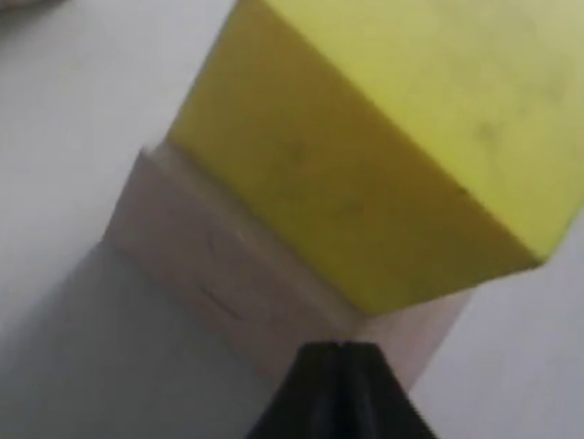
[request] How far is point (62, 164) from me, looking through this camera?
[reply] 8.7 inches
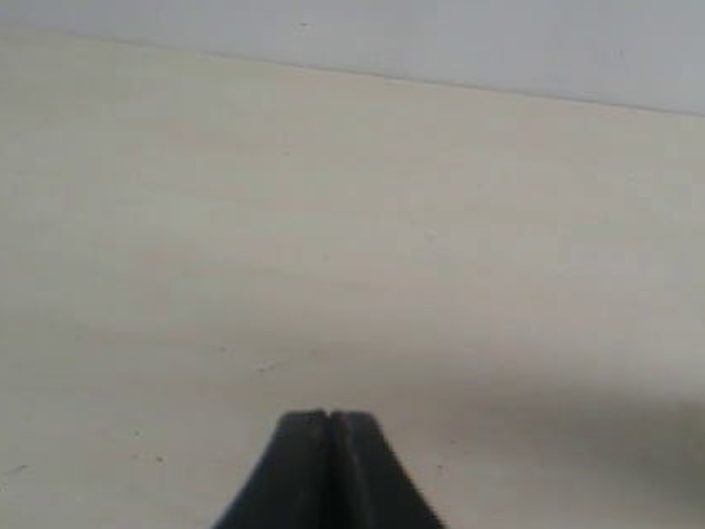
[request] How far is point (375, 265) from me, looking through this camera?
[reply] 18.2 inches
